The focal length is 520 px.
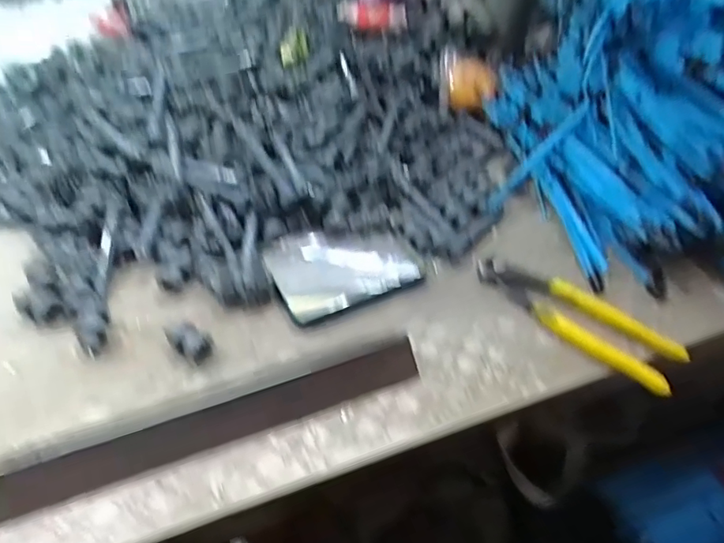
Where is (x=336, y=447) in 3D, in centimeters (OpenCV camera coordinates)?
(-1.8, 12.1, 35.6)

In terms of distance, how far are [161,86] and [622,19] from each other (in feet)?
1.49

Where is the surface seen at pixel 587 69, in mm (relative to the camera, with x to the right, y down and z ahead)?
(229, -207, 543)

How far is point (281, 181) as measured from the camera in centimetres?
47.1

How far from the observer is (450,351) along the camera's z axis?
415 mm

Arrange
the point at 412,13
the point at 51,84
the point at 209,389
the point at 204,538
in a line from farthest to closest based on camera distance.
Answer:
the point at 204,538
the point at 412,13
the point at 51,84
the point at 209,389

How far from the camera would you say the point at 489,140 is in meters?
0.59

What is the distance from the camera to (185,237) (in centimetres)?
44.8

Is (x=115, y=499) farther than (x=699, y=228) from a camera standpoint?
No

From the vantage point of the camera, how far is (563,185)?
0.52 meters

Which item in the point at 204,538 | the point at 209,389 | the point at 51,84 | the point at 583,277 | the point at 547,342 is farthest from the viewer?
the point at 204,538

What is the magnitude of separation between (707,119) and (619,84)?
9.9 cm

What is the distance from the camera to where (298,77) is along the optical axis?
0.53 m

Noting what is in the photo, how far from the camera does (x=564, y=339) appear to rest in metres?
0.42

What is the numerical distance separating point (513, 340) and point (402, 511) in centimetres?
59.1

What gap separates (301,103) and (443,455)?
638 mm

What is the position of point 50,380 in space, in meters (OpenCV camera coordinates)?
(-0.234, 0.082, 0.376)

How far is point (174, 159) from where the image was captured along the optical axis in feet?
1.53

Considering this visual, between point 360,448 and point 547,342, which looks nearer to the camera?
point 360,448

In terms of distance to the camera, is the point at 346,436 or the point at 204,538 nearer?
the point at 346,436

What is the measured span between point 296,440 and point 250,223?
0.20m

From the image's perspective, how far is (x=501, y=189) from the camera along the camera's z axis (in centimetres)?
53.1

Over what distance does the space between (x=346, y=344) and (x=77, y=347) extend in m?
0.21
